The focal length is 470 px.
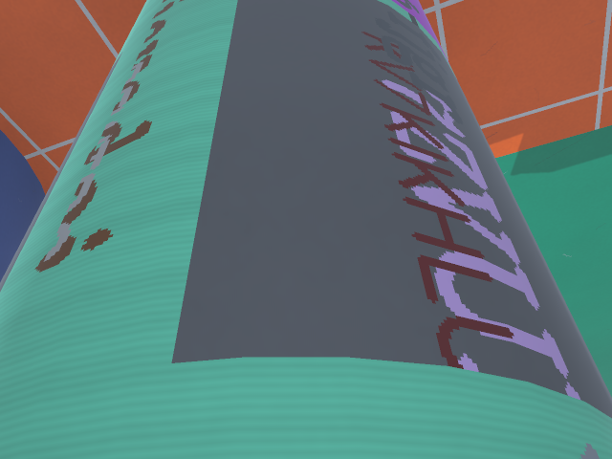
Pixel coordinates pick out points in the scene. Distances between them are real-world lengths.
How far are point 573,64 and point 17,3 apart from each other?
12.5cm

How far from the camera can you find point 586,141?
5.09 inches

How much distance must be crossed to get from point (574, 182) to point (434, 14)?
2.83 inches

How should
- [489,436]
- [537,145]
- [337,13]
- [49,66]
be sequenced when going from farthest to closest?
[537,145] → [49,66] → [337,13] → [489,436]

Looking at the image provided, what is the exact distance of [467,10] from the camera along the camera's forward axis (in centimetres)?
10.2

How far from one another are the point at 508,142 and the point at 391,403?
124 mm

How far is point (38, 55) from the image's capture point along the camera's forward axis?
0.107 meters

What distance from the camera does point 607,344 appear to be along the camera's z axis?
213mm

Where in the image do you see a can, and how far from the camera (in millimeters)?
[288,258], 24 millimeters

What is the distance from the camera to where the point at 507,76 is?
0.114 metres

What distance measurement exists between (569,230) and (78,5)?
0.154 metres

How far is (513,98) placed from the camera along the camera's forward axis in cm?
11.8

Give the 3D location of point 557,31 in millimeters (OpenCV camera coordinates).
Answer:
(57, -45, 106)

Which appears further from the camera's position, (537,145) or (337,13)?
(537,145)

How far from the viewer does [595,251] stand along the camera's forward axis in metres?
0.164

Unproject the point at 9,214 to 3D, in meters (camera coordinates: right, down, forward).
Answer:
(-0.075, -0.004, 0.120)

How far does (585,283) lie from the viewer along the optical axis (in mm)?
178

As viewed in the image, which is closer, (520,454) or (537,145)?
(520,454)
